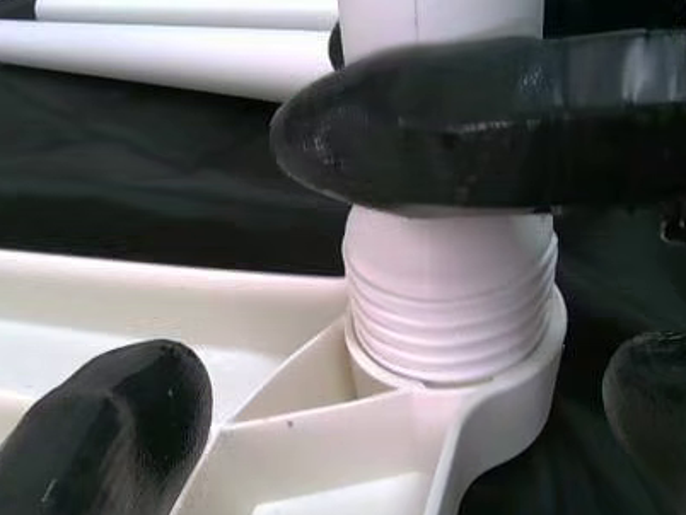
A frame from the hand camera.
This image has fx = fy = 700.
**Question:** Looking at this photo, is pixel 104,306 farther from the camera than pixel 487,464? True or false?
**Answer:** true

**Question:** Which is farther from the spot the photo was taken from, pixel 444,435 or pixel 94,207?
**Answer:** In this photo, of pixel 444,435 and pixel 94,207, the more distant one is pixel 94,207.

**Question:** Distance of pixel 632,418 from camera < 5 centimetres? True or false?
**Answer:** false

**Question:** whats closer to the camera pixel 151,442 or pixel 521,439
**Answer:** Of pixel 151,442 and pixel 521,439, nearest the camera position is pixel 151,442.

